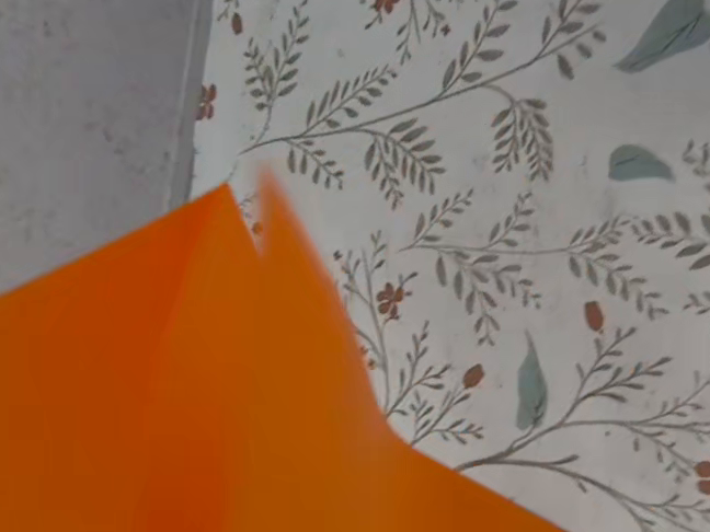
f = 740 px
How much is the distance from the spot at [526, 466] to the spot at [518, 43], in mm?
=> 143
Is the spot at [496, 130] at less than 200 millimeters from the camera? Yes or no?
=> No.
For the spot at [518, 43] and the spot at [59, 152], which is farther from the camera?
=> spot at [59, 152]
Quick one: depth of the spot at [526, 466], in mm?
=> 251
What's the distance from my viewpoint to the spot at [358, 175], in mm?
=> 314
